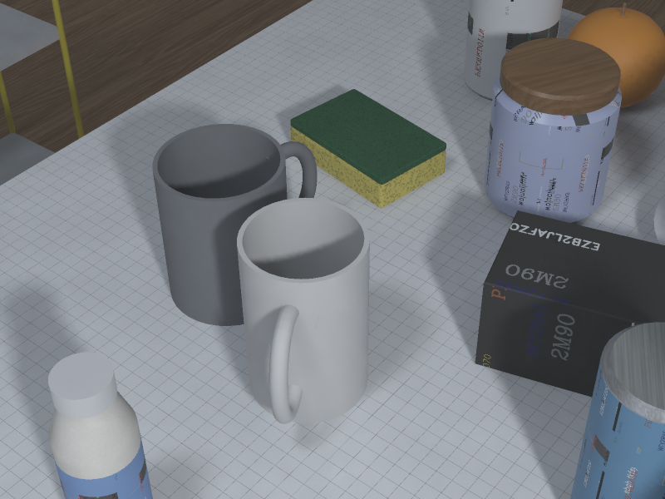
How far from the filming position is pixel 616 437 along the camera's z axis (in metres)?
0.50

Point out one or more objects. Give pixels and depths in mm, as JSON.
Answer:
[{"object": "jar", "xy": [552, 129], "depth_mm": 713}, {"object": "bottle", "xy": [95, 432], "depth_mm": 503}]

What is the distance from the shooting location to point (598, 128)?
0.72 metres

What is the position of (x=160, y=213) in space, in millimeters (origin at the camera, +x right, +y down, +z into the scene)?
(-107, -22, 670)

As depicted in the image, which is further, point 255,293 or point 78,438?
point 255,293

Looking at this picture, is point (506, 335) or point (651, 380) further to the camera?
point (506, 335)

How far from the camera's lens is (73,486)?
1.715ft

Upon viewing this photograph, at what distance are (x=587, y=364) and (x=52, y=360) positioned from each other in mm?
328

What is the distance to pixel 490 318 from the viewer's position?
640 millimetres

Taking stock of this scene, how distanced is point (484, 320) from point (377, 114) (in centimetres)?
24.6

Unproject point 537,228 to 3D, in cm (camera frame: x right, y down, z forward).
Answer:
(12.6, -1.3, 66.2)

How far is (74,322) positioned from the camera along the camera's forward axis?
2.304ft

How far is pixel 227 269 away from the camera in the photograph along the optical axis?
2.188 ft

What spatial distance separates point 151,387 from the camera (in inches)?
25.90

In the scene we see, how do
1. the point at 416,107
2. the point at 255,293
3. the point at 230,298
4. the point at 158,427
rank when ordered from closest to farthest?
the point at 255,293 < the point at 158,427 < the point at 230,298 < the point at 416,107

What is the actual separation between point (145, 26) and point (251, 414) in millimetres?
2353

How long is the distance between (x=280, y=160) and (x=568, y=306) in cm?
19.4

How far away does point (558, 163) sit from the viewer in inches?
28.71
